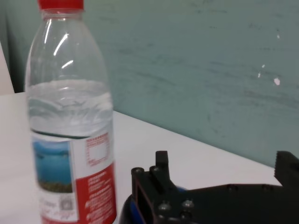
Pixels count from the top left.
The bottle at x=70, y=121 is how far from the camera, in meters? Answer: Close to 0.20 meters.
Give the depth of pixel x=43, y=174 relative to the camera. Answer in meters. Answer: The depth is 0.21 meters.
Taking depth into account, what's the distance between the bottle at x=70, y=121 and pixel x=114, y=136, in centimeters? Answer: That's roughly 33 centimeters.
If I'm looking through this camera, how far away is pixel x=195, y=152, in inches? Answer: Roughly 18 inches from the viewpoint.
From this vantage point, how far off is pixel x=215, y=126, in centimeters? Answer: Roughly 48 centimeters from the viewpoint.
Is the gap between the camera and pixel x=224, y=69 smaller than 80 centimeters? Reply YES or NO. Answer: YES
